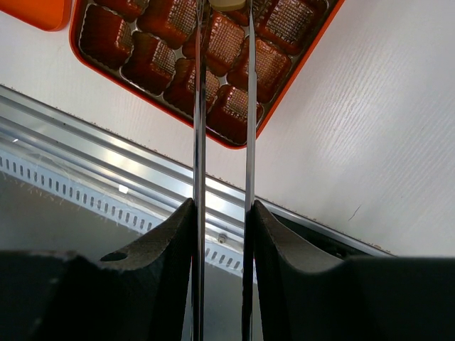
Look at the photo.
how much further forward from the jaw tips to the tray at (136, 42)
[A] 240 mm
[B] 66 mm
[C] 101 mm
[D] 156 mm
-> [D]
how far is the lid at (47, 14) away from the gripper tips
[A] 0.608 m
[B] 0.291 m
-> [B]
